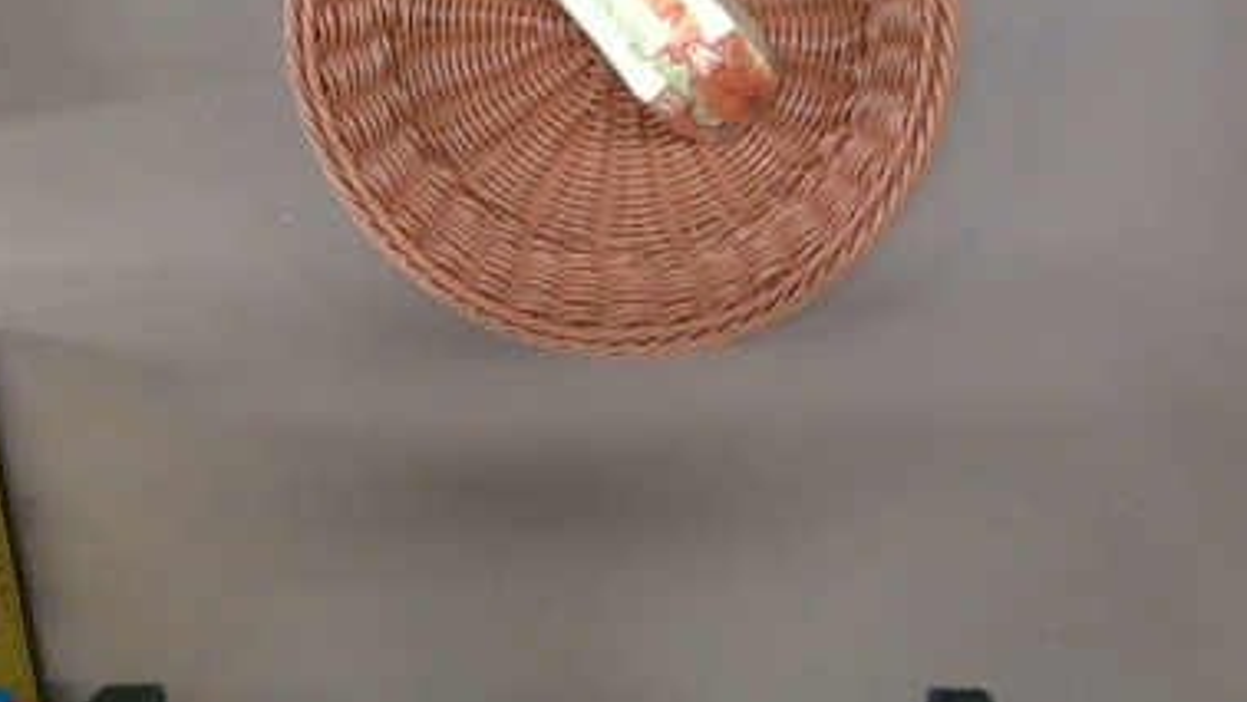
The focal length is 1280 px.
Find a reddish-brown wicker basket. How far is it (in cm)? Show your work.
Pixel: (470, 123)
Endpoints: (288, 11), (958, 11)
Size in the image = 958 − 288 = 670 px
Physical size ≈ 29.1 cm
Distance = focal length × physical size ÷ size in the image = 1280 × 29.1 ÷ 670 = 55.6 cm
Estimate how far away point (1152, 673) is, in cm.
68.0
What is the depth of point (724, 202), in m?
0.613
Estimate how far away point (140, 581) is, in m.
0.694
